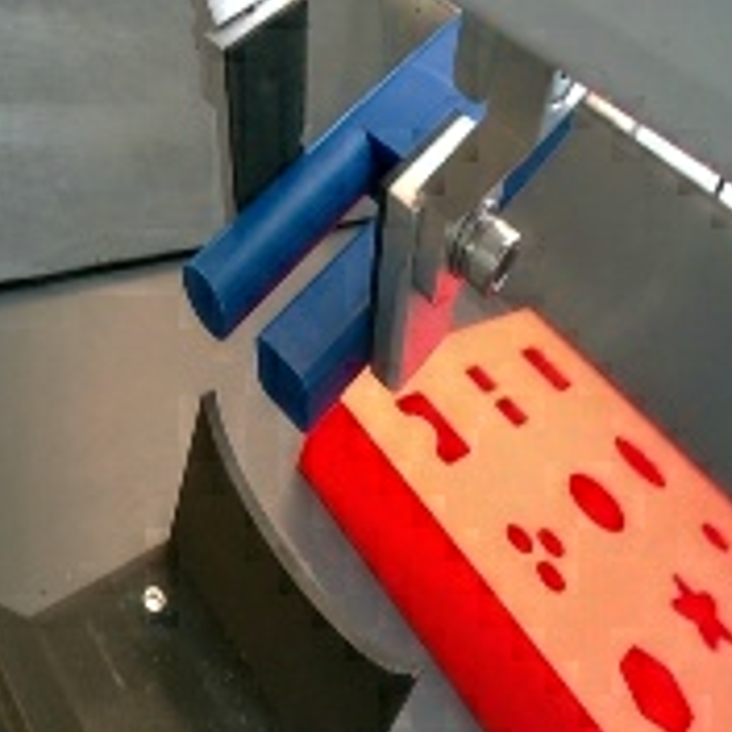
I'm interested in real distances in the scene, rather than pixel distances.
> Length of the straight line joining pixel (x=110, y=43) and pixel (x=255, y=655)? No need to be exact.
They're about 13 in apart.
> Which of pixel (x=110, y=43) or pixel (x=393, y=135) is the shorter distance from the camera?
Pixel (x=393, y=135), by the look of it.
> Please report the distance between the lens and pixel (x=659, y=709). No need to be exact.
Somewhere near 12 in.
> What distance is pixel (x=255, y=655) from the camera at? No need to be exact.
11 in, roughly.
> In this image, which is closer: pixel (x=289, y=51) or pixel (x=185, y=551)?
Pretty sure it's pixel (x=289, y=51).
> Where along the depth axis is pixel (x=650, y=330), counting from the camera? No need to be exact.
23 in.
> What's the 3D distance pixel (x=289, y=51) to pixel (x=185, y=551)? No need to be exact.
Roughly 8 in.
